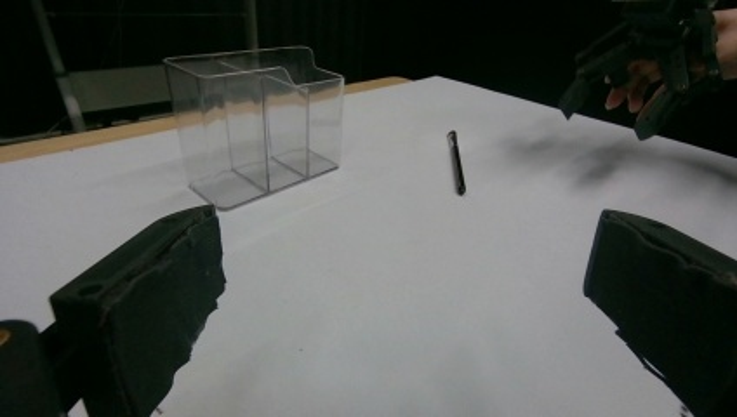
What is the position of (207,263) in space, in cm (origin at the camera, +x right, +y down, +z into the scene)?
(-3.7, 1.2, 8.5)

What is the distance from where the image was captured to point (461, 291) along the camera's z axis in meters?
0.240

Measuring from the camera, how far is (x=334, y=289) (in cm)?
23.2

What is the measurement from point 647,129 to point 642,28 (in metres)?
0.105

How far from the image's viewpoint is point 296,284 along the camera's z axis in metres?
0.233

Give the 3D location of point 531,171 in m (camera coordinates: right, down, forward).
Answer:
(0.174, -0.040, 0.403)

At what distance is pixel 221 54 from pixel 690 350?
318 mm

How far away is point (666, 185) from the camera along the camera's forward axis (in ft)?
1.327

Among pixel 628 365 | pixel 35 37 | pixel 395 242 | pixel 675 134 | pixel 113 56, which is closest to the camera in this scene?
pixel 628 365

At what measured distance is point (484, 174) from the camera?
38.5 cm

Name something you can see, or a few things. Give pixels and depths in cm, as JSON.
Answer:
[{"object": "white table", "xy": [365, 287], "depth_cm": 23.5}]

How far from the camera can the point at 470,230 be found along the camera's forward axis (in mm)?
298

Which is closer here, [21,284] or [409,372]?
[409,372]

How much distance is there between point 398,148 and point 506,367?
276mm

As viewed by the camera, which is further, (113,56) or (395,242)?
(113,56)

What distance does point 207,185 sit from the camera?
291 millimetres

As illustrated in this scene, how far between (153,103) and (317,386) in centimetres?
186.9

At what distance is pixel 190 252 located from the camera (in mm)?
77
